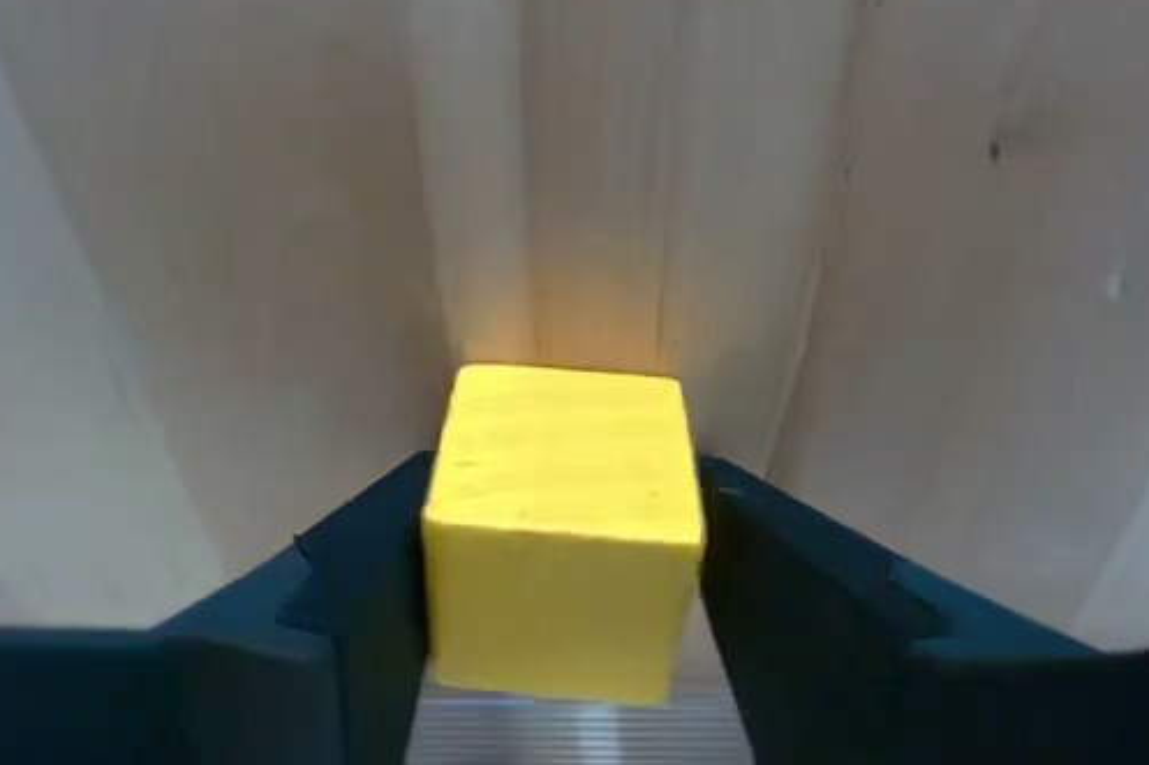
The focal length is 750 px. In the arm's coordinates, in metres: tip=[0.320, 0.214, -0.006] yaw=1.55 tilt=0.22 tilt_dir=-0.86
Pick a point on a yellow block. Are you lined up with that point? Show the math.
Yellow block: at (560, 523)
Where the gripper would land: (573, 486)
Error right in the image ≈ 0.001 m
Error up in the image ≈ 0.018 m, ignoring height (the point only appears below the landing spot because of the viewpoint)
Image right, in the arm's axes = (cos(yaw), sin(yaw)) = (cos(1.55), sin(1.55)) = (0.021, 1.000)
Image up, in the arm's axes = (-sin(yaw), cos(yaw)) = (-1.000, 0.021)
Move = error right × image right + error up × image up = 0.001 × (0.021, 1.000) + 0.018 × (-1.000, 0.021) = (-0.018, 0.001) m
Goal = tip + move = (0.320, 0.214) + (-0.018, 0.001) = (0.302, 0.215) m
Distance to move = √((-0.018)² + 0.001²) = 0.018 m
Lined up (within 0.02 m)? 0.018 < 0.02, so yes
